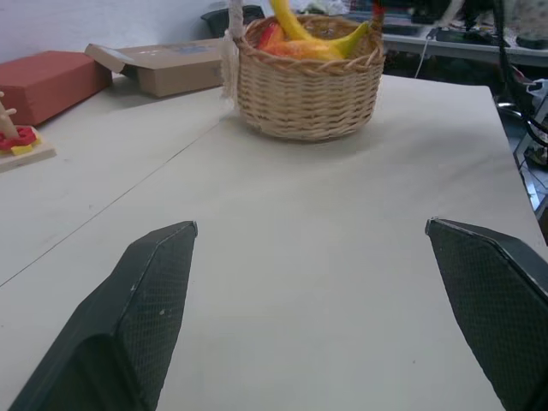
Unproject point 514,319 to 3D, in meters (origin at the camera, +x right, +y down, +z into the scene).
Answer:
(0.048, 0.022, 0.066)

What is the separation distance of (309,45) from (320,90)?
7.9cm

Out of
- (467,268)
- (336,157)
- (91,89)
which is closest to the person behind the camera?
(467,268)

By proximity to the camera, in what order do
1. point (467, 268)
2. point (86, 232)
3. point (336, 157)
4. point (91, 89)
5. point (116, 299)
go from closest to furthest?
point (116, 299), point (467, 268), point (86, 232), point (336, 157), point (91, 89)

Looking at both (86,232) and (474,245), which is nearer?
(474,245)

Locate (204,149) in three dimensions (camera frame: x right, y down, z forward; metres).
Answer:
(-0.082, -0.068, 0.399)

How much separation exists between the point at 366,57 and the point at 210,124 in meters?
0.214

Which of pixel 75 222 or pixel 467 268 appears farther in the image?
pixel 75 222

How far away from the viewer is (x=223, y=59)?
1.429 feet

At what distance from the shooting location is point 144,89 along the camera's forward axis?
0.540m

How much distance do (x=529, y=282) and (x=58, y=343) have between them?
3.33 inches

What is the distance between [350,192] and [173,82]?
1.192 ft

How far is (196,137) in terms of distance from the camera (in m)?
0.425

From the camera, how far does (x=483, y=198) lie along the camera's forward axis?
13.15 inches

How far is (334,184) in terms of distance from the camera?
340 mm

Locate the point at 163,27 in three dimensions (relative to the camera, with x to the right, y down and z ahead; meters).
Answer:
(-0.269, -0.439, 0.819)

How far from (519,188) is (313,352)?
0.982 ft

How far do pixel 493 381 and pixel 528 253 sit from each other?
28 millimetres

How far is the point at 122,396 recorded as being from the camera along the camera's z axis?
0.060m

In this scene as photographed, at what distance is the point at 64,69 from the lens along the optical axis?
49.2 centimetres

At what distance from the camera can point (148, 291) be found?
6.7 centimetres

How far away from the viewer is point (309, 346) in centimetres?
19.7

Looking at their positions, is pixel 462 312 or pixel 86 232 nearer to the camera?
pixel 462 312
